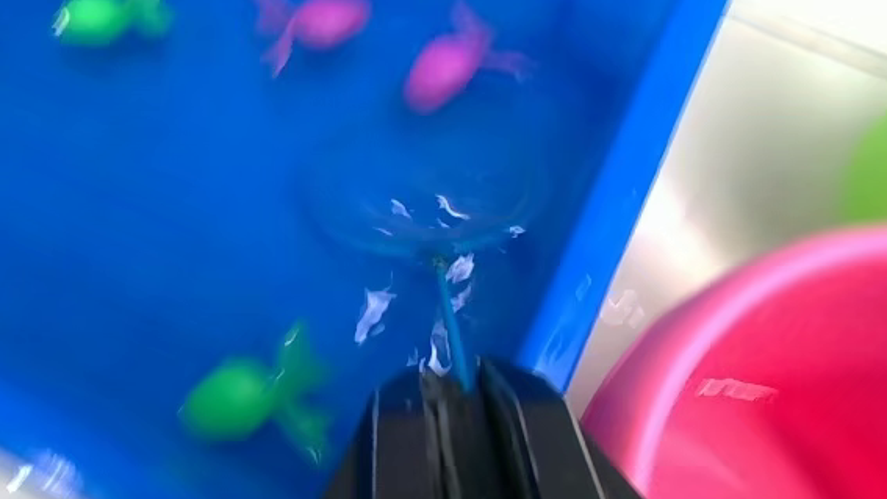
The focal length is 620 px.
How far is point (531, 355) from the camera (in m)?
0.104
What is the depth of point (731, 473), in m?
0.165
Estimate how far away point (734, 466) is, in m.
0.165
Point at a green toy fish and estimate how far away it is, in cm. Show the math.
Pixel: (99, 16)
Edges: (55, 19), (161, 2)
Span in the image = sqrt((161 - 55)^2 + (19 - 2)^2) = 107 px
Real span: about 3.5 cm
Distance = focal length * real span / span in the image = 620 * 3.5 / 107 = 20.3 cm
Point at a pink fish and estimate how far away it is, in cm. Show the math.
Pixel: (332, 16)
Edges: (258, 29), (370, 6)
Span in the image = sqrt((370 - 258)^2 + (29 - 6)^2) = 114 px
Real span: about 3.7 cm
Distance = focal length * real span / span in the image = 620 * 3.7 / 114 = 20.1 cm
